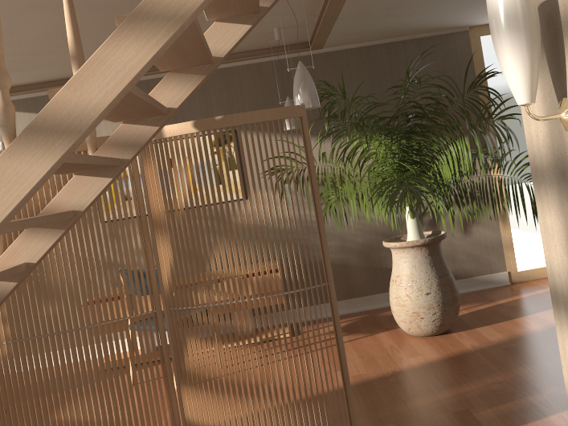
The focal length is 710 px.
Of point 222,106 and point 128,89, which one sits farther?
point 222,106

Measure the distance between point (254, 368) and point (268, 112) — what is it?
1.08 meters

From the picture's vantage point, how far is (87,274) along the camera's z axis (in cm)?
303

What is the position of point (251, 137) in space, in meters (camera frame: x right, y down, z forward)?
(-0.13, -0.32, 2.98)

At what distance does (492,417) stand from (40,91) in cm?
465

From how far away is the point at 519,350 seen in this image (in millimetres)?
4538

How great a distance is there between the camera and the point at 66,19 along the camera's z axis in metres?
2.78

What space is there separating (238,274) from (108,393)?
29.1 inches

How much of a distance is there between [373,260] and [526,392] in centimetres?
280

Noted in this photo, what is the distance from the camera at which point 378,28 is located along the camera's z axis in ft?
18.9

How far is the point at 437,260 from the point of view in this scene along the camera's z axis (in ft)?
17.0

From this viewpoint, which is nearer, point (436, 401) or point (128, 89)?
point (128, 89)

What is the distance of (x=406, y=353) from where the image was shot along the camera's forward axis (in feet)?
16.2

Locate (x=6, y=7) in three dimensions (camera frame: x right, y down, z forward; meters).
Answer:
(-1.49, -1.10, 3.83)

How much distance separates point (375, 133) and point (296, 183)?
2.55 feet

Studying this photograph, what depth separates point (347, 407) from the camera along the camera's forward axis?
3.12 m

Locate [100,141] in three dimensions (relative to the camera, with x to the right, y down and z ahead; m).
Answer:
(-0.78, -0.31, 3.04)

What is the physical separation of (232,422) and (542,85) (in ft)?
6.52

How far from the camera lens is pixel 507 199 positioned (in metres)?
5.15

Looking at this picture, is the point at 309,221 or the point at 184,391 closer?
the point at 184,391

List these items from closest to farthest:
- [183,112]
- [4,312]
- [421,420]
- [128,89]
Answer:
[128,89], [4,312], [421,420], [183,112]

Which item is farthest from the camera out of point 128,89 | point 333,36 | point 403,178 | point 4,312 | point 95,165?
point 333,36

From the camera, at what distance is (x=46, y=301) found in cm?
300
